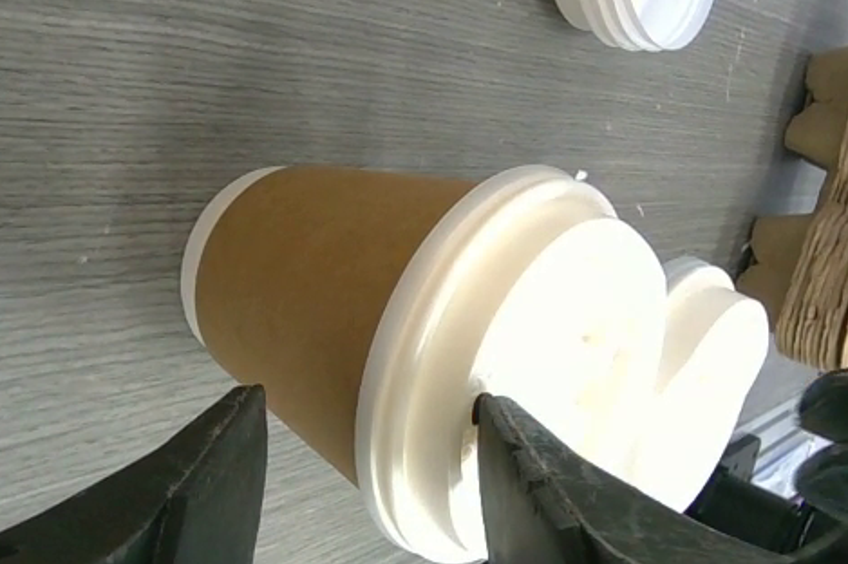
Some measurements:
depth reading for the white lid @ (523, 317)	0.15 m
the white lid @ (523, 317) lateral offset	Right 0.03 m
